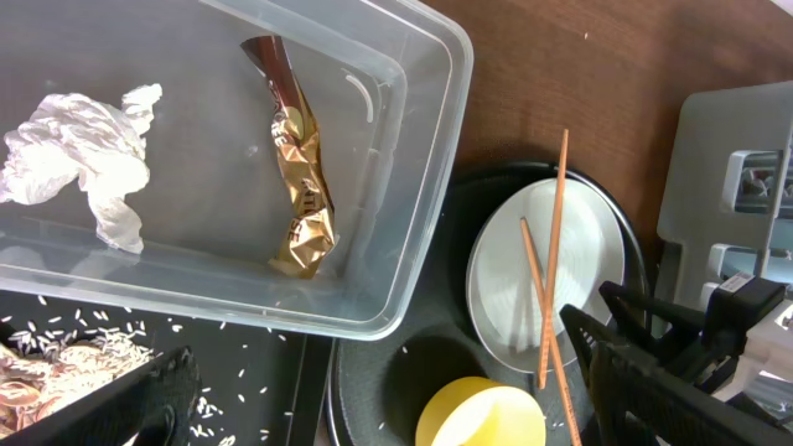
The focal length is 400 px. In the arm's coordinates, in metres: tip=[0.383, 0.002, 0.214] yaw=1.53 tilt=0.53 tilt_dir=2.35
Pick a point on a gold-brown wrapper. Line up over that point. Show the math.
Gold-brown wrapper: pixel (310, 242)
Going straight down, the gripper lands at: (289, 251)
Gap right in the picture ≈ 0.014 m
Gap up in the picture ≈ 0.007 m
Picture right, in the arm's axes = (cos(yaw), sin(yaw)) = (cos(1.53), sin(1.53)) = (0.041, 0.999)
Picture up, in the arm's axes = (-sin(yaw), cos(yaw)) = (-0.999, 0.041)
Move = gap right × picture right + gap up × picture up = 0.014 × (0.041, 0.999) + 0.007 × (-0.999, 0.041) = (-0.006, 0.014) m
Target = tip + move = (0.383, 0.002) + (-0.006, 0.014) = (0.377, 0.016) m
Length of the move = √((-0.006)² + 0.014²) = 0.015 m
Lined up already (within 0.02 m)? 0.015 < 0.02, so yes
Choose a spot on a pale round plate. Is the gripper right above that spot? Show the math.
Pale round plate: pixel (499, 290)
Going straight down, the gripper lands at: (289, 251)
Gap right in the picture ≈ 0.196 m
Gap up in the picture ≈ -0.049 m
Picture right, in the arm's axes = (cos(yaw), sin(yaw)) = (cos(1.53), sin(1.53)) = (0.041, 0.999)
Picture up, in the arm's axes = (-sin(yaw), cos(yaw)) = (-0.999, 0.041)
Move = gap right × picture right + gap up × picture up = 0.196 × (0.041, 0.999) + (-0.049) × (-0.999, 0.041) = (0.057, 0.194) m
Target = tip + move = (0.383, 0.002) + (0.057, 0.194) = (0.440, 0.196) m
Length of the move = √(0.057² + 0.194²) = 0.202 m
Lined up (within 0.02 m)? 0.202 ≥ 0.02, so no
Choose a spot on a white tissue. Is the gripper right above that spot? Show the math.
White tissue: pixel (78, 140)
Going straight down, the gripper lands at: (289, 251)
Gap right in the picture ≈ -0.111 m
Gap up in the picture ≈ 0.067 m
Picture right, in the arm's axes = (cos(yaw), sin(yaw)) = (cos(1.53), sin(1.53)) = (0.041, 0.999)
Picture up, in the arm's axes = (-sin(yaw), cos(yaw)) = (-0.999, 0.041)
Move = gap right × picture right + gap up × picture up = -0.111 × (0.041, 0.999) + 0.067 × (-0.999, 0.041) = (-0.071, -0.108) m
Target = tip + move = (0.383, 0.002) + (-0.071, -0.108) = (0.312, -0.106) m
Length of the move = √((-0.071)² + (-0.108)²) = 0.129 m
Lined up (within 0.02 m)? 0.129 ≥ 0.02, so no
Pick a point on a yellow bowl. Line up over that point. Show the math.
Yellow bowl: pixel (480, 413)
Going straight down, the gripper lands at: (289, 251)
Gap right in the picture ≈ 0.180 m
Gap up in the picture ≈ -0.168 m
Picture right, in the arm's axes = (cos(yaw), sin(yaw)) = (cos(1.53), sin(1.53)) = (0.041, 0.999)
Picture up, in the arm's axes = (-sin(yaw), cos(yaw)) = (-0.999, 0.041)
Move = gap right × picture right + gap up × picture up = 0.180 × (0.041, 0.999) + (-0.168) × (-0.999, 0.041) = (0.175, 0.173) m
Target = tip + move = (0.383, 0.002) + (0.175, 0.173) = (0.558, 0.175) m
Length of the move = √(0.175² + 0.173²) = 0.246 m
Lined up already (within 0.02 m)? 0.246 ≥ 0.02, so no
